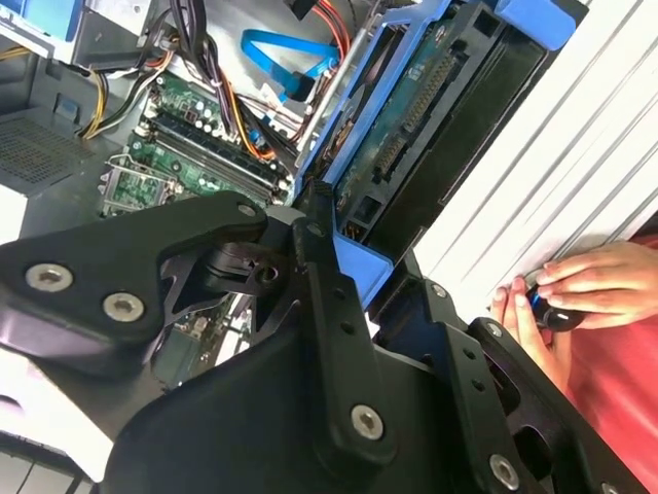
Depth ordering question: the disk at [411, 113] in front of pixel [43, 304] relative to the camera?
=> no
